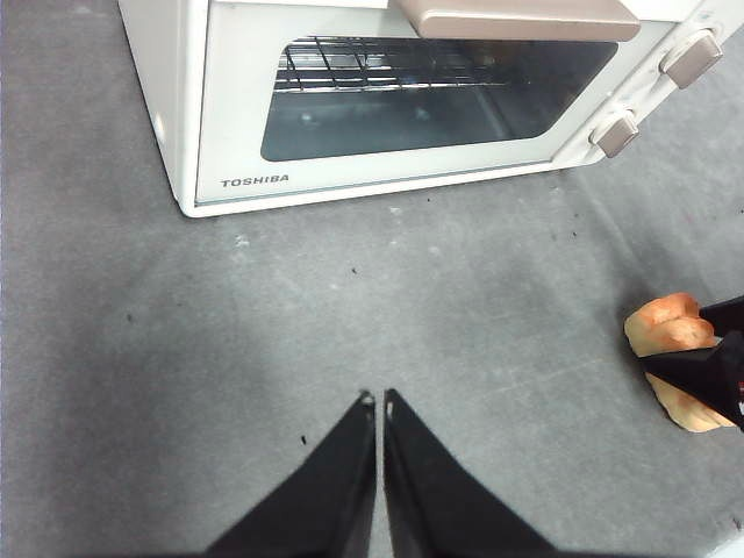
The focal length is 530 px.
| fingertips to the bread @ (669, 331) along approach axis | 25 cm |
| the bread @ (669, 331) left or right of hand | Right |
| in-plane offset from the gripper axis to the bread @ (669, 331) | 22 cm to the right; 10 cm down |
